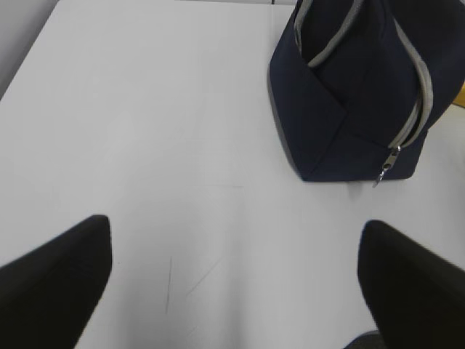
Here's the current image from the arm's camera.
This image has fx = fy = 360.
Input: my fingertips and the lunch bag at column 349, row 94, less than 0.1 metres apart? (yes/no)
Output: no
